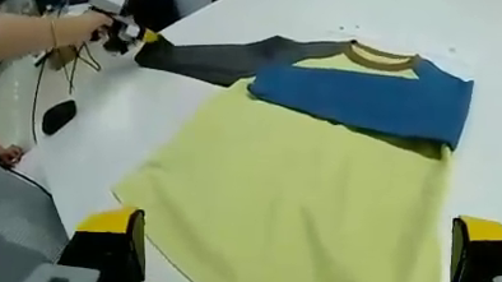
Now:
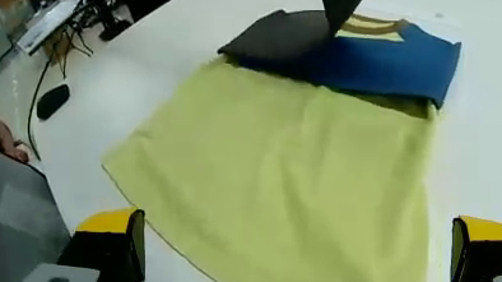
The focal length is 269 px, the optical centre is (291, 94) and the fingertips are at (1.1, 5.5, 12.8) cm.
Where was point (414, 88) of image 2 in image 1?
[430, 131]
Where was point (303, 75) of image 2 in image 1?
[321, 112]
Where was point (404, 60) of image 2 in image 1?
[419, 100]
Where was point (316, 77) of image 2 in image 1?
[334, 114]
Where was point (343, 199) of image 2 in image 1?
[360, 241]
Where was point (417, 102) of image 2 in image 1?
[432, 144]
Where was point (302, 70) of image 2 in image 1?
[320, 107]
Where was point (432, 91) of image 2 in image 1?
[447, 133]
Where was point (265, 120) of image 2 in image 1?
[281, 157]
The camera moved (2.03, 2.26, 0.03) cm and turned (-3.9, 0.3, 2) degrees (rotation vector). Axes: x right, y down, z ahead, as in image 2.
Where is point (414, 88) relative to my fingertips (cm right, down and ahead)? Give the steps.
In image 1: (430, 131)
Lens distortion: too large to triangulate
Depth ≈ 27.4 cm
Right of the camera ≈ 13.6 cm
Down from the camera ≈ -0.6 cm
Offset = (right, down, depth) - fingertips = (13.6, -0.6, 27.4) - (1.1, 5.5, 12.8) = (12.5, -6.1, 14.6) cm
Between the fingers? no
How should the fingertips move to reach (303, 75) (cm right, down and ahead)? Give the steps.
In image 1: (321, 112)
Lens distortion: small
Without the rotation = (321, 112) rotated by (3.9, -0.3, -2) degrees = (320, 93)
Shift in y = 93 - 75 = 18 px
Pixels from centre = 93 - 94 = -1 px
Depth = (focal length * move down - pixels from centre * move ahead) / shift = (269 * 2.26 - (-1) * 0.03) / 18 = (607.94 - (-0.03)) / 18 = 607.97 / 18 = 33.8 cm
Right of the camera = (x - centre x) * depth / focal length = (303 - 291) * 33.8 / 269 = 1.5 cm
Down from the camera = (y - centre y) * depth / focal length = (75 - 94) * 33.8 / 269 = -2.4 cm
Offset = (right, down, depth) - fingertips = (1.5, -2.4, 33.8) - (1.1, 5.5, 12.8) = (0.4, -7.9, 21.0) cm
Between the fingers? no
